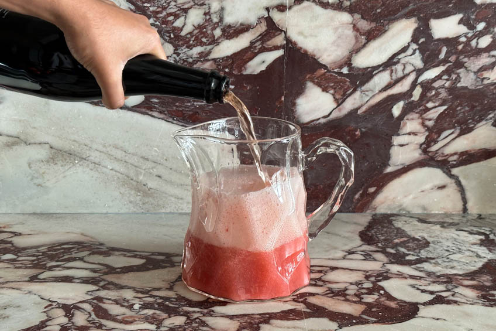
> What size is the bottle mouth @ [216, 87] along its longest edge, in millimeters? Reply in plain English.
The real-world length of the bottle mouth @ [216, 87] comes to approximately 31 millimeters.
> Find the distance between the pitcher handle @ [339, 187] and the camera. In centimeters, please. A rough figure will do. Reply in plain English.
The estimated depth of the pitcher handle @ [339, 187] from the camera is 98 centimeters.
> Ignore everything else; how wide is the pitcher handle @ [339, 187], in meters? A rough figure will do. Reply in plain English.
A gripper closing on the pitcher handle @ [339, 187] needs an opening of about 0.06 meters.
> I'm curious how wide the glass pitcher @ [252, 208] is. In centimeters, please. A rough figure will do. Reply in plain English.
The glass pitcher @ [252, 208] is approximately 19 centimeters in width.
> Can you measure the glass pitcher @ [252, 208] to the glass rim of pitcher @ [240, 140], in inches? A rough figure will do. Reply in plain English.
In the real scene, the glass pitcher @ [252, 208] and the glass rim of pitcher @ [240, 140] are separated by 3 inches, point to point.
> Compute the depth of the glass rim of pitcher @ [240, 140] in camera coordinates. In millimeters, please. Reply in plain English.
Looking through the camera, the glass rim of pitcher @ [240, 140] is about 886 millimeters away.
